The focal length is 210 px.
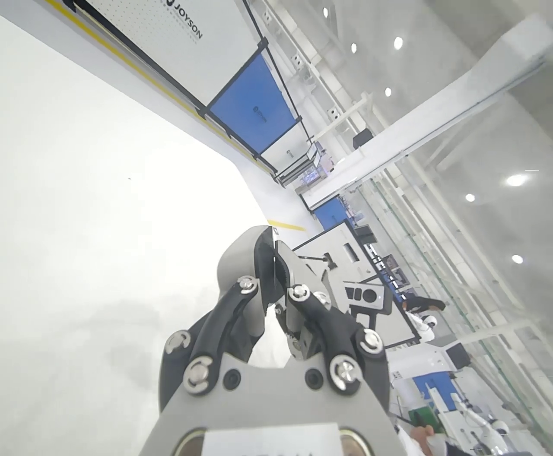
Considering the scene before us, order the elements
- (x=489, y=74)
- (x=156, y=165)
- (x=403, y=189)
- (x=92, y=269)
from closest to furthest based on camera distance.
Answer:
1. (x=92, y=269)
2. (x=156, y=165)
3. (x=489, y=74)
4. (x=403, y=189)

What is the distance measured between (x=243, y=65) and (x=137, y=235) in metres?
2.370

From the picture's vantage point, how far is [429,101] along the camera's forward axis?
2.847m

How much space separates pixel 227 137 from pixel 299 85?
435.8 centimetres

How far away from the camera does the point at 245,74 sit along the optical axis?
1.968 meters

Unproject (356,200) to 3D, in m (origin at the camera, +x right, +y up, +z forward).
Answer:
(2.192, 1.062, 5.169)

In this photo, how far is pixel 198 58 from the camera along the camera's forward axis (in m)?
1.699

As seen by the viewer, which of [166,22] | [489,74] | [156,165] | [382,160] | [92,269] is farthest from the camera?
[382,160]

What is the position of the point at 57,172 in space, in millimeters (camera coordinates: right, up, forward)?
(-229, 71, 201)

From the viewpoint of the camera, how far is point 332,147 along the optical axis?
518.7 centimetres

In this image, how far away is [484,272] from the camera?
4036 millimetres

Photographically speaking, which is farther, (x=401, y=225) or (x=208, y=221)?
(x=401, y=225)

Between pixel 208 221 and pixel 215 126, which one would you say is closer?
pixel 208 221

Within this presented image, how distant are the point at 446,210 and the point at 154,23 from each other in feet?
17.929

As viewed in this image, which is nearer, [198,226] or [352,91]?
[198,226]

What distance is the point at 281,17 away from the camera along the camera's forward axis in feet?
16.840

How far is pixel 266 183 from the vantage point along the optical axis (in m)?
2.970

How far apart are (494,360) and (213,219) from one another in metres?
6.415

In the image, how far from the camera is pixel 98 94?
1.005 ft

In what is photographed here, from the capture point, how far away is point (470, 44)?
2.495 m

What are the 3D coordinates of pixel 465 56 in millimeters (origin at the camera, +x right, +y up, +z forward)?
(2713, 2622, 2633)

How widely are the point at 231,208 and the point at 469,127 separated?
4.667 m

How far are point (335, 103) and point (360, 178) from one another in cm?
286.8
